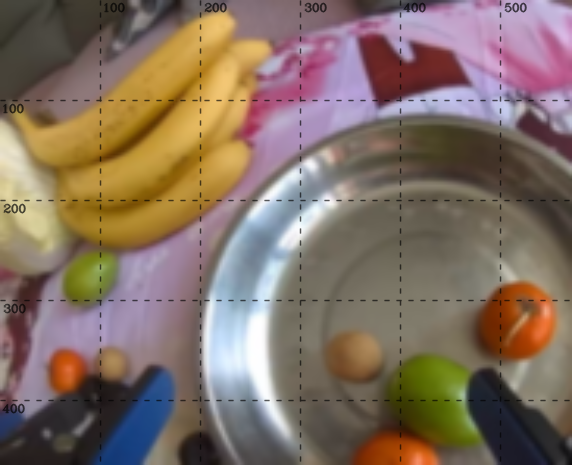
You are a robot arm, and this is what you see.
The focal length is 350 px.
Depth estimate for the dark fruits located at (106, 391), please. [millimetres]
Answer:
201
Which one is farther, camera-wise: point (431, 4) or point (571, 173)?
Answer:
point (431, 4)
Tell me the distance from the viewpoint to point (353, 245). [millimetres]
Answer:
202
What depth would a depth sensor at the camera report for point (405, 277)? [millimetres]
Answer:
183
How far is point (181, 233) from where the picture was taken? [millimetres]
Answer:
261
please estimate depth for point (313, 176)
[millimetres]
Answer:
204
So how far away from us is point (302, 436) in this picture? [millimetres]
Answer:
160
